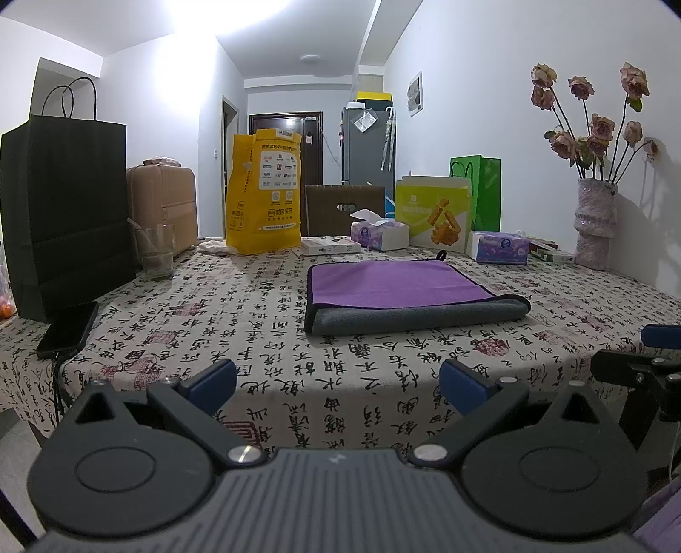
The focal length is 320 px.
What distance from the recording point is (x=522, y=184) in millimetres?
1141

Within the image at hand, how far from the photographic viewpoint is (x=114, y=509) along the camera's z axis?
3.4cm

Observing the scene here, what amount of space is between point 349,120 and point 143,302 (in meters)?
3.286

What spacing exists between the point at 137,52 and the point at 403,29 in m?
2.827

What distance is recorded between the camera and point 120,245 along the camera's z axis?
50.7 centimetres

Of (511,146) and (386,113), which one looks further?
(386,113)

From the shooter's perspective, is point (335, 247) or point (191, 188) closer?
point (335, 247)

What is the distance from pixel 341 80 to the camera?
4.156m

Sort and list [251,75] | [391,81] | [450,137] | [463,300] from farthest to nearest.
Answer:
[251,75]
[391,81]
[450,137]
[463,300]

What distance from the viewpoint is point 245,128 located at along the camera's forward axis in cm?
449.9

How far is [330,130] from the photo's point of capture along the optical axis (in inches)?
183.95

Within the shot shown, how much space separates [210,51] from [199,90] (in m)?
0.599

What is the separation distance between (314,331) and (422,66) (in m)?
2.635

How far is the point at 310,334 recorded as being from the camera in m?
0.355

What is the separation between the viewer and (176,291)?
492 millimetres

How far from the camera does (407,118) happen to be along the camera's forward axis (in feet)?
8.894

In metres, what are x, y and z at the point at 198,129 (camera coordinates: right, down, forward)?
(-1.356, -1.492, 2.607)

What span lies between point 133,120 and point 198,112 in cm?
74.7

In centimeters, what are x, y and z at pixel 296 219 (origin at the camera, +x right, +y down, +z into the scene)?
(-11.3, -17.0, 82.4)

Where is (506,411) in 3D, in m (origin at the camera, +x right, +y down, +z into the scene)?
(0.045, 0.034, 0.072)

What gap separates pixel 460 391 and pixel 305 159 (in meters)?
5.198

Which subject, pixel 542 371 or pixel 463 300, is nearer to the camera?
pixel 542 371

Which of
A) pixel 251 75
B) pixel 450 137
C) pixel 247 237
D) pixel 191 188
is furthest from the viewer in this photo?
pixel 251 75
